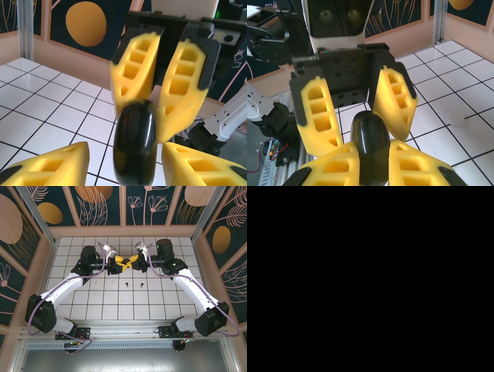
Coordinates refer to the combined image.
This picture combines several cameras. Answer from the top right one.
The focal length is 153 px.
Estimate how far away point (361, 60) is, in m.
0.148
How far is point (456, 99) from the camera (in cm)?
48.7
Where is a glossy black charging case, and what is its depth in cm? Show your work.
Location: (370, 143)
Edges: (358, 151), (389, 144)
Size in the image = √((389 - 358)² + (151 - 144)²) = 32 px
Physical size ≈ 1.7 cm
Distance = focal length · physical size / size in the image = 153 · 1.7 / 32 = 8.1 cm
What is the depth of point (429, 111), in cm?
48.1
